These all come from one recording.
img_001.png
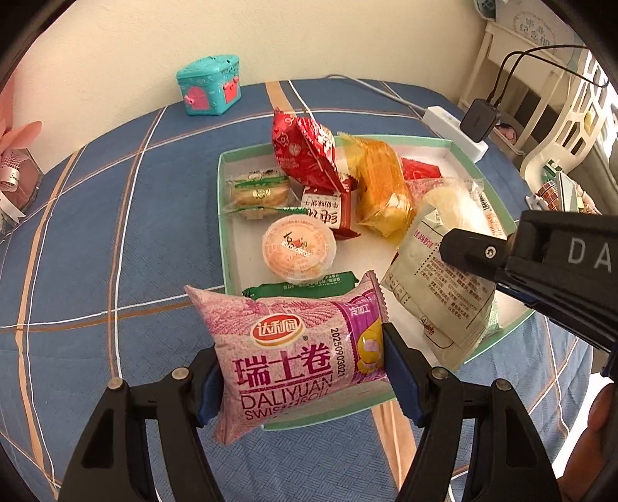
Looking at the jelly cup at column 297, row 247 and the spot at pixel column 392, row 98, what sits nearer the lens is the jelly cup at column 297, row 247.
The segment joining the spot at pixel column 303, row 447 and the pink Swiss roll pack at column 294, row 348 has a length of 108 mm.
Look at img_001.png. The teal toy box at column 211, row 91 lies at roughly 246 mm from the camera.
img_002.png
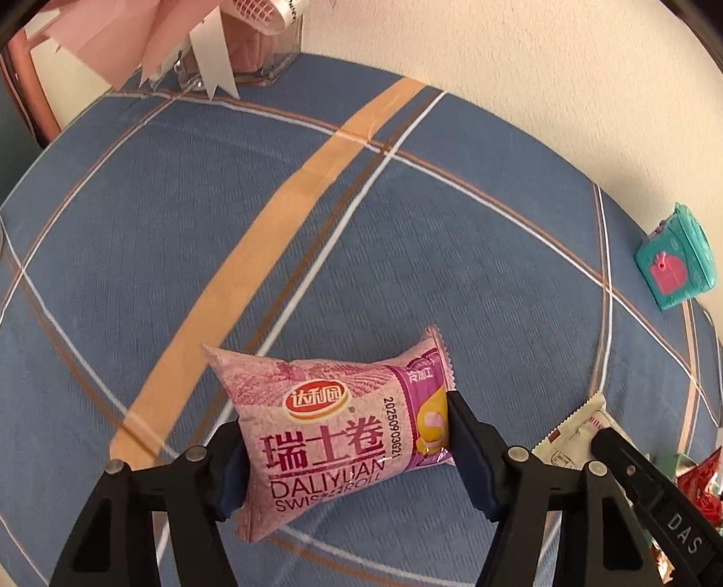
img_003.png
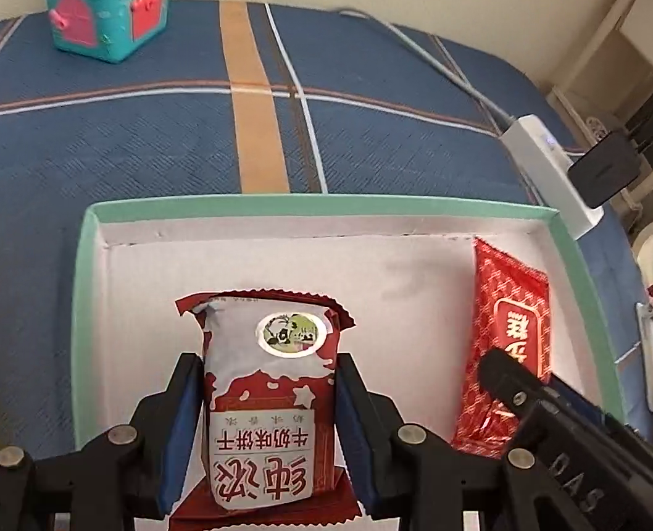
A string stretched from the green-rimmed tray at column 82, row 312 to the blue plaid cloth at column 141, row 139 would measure 113 mm.
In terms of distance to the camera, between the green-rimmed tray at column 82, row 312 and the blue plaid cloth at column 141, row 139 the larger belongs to the blue plaid cloth.
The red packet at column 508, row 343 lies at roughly 176 mm from the camera.
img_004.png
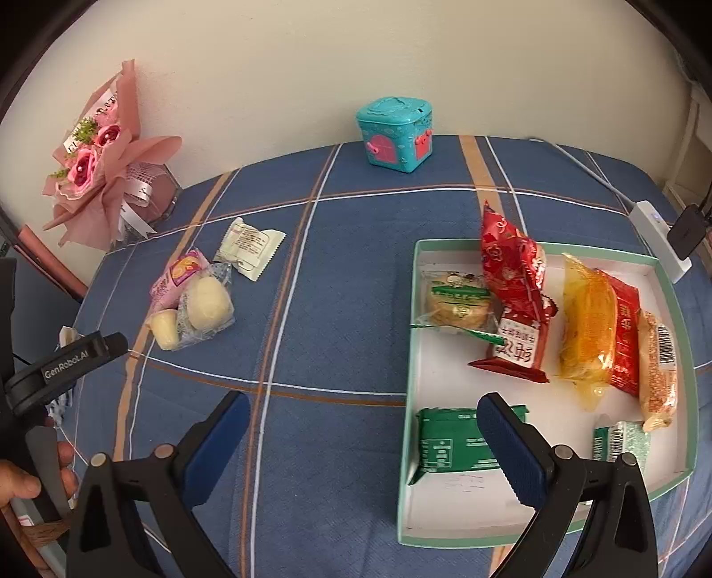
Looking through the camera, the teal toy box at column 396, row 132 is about 267 mm away.
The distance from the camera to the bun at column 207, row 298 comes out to 239 mm.
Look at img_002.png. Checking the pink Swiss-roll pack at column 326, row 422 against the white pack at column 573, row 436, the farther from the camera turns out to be the white pack.
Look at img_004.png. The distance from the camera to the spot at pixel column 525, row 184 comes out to 268 mm.
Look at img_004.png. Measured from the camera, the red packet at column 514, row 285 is 160 mm away.
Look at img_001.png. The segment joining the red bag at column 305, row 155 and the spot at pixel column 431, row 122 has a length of 294 mm.
